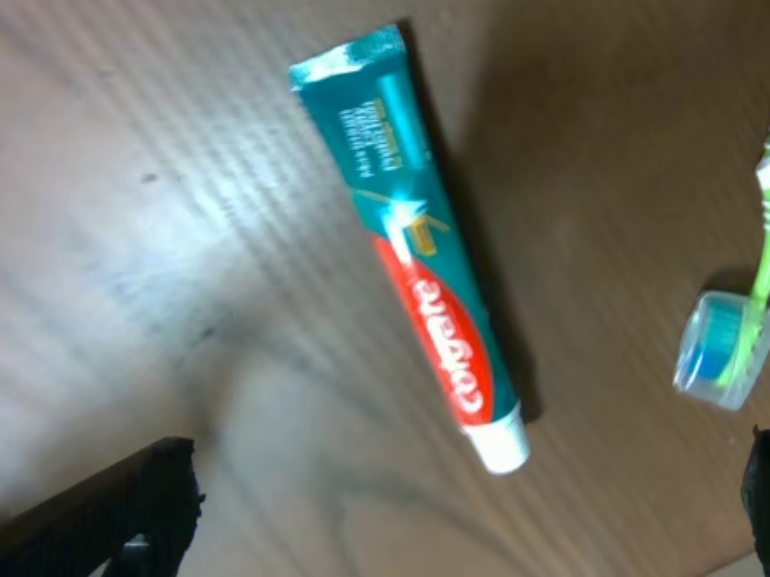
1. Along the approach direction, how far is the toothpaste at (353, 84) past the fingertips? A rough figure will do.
9 centimetres
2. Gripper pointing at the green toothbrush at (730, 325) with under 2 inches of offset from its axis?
nope
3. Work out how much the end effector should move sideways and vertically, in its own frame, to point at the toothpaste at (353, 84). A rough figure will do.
left: 3 centimetres / up: 5 centimetres
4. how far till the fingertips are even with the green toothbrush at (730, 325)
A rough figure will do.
8 centimetres
